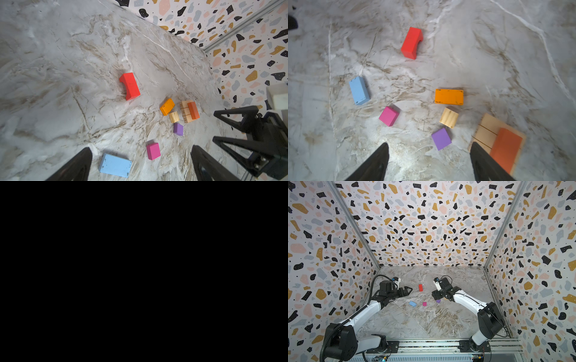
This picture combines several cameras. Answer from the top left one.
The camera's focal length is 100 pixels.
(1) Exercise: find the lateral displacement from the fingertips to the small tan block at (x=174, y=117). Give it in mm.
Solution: 106 mm right.
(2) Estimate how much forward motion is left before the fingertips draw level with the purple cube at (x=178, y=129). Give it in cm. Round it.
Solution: ~18 cm.
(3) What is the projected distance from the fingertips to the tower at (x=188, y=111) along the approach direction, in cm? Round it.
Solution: ~26 cm.
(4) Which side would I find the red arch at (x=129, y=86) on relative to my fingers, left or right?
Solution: Left.
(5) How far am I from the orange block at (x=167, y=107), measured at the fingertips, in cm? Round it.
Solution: ~25 cm.
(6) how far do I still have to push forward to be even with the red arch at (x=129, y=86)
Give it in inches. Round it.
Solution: ~7 in.
